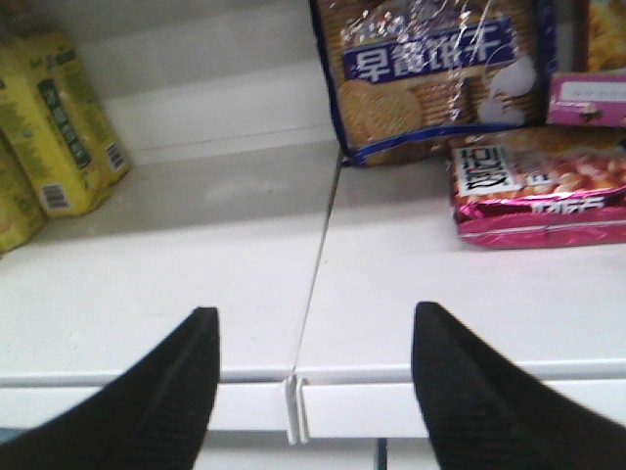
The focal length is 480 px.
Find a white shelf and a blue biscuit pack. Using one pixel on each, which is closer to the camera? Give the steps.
White shelf: pixel (197, 284), depth ≈ 35.5 cm
Blue biscuit pack: pixel (435, 79), depth ≈ 40.8 cm
Depths: 35.5 < 40.8
Answer: white shelf
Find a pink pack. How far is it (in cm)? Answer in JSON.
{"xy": [538, 191], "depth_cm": 28.1}
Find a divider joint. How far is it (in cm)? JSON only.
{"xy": [298, 405], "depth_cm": 25.5}
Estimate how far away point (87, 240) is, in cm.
45.6
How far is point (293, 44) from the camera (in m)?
0.513
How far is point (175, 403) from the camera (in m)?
0.078
